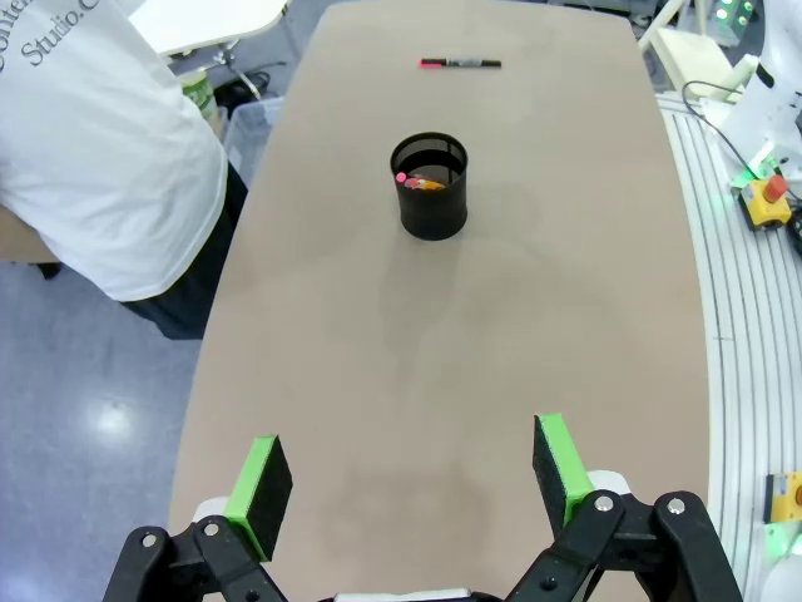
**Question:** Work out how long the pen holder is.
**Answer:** About 0.124m.

